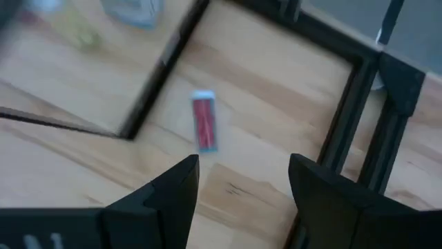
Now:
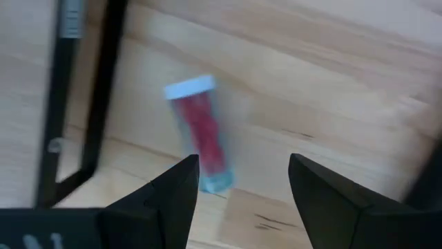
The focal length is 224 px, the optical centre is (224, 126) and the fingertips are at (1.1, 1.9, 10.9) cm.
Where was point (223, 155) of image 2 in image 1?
[214, 139]
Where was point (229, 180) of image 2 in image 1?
[215, 153]
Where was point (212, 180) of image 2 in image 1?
[206, 150]
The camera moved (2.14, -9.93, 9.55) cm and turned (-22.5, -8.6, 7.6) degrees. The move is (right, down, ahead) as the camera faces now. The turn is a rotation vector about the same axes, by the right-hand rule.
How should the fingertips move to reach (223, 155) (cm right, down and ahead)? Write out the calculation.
Match in image 1: (214, 139)
Lens distortion: small
Without the rotation = (214, 139) rotated by (22.5, 8.6, -7.6) degrees = (244, 47)
Parallax in y = 47 - 155 = -108 px
Pixels from centre = 47 - 126 = -79 px
Depth = (focal length × move down - pixels from centre × move ahead) / parallax = (224 × (-9.93) - (-79) × 9.55) / (-108) = (-2224.32 - (-754.45)) / (-108) = -1469.87 / (-108) = 13.6 cm
Right of the camera = (x - centre x) × depth / focal length = (223 - 224) × 13.6 / 224 = -0.1 cm
Down from the camera = (y - centre y) × depth / focal length = (155 - 126) × 13.6 / 224 = 1.8 cm
From the fingertips = (right, down, depth) - fingertips = (-0.1, 1.8, 13.6) - (1.1, 1.9, 10.9) = (-1.2, -0.1, 2.7) cm
Between the fingers? no
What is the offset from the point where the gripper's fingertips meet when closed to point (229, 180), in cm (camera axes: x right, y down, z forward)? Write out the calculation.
Match in image 1: (215, 153)
Lens distortion: small
Without the rotation = (215, 153) rotated by (22.5, 8.6, -7.6) degrees = (247, 62)
Parallax in y = 62 - 180 = -118 px
Pixels from centre = 62 - 126 = -64 px
Depth = (focal length × move down - pixels from centre × move ahead) / parallax = (224 × (-9.93) - (-64) × 9.55) / (-118) = (-2224.32 - (-611.2)) / (-118) = -1613.12 / (-118) = 13.7 cm
Right of the camera = (x - centre x) × depth / focal length = (229 - 224) × 13.7 / 224 = 0.3 cm
Down from the camera = (y - centre y) × depth / focal length = (180 - 126) × 13.7 / 224 = 3.3 cm
From the fingertips = (right, down, depth) - fingertips = (0.3, 3.3, 13.7) - (1.1, 1.9, 10.9) = (-0.8, 1.4, 2.8) cm
Between the fingers? no
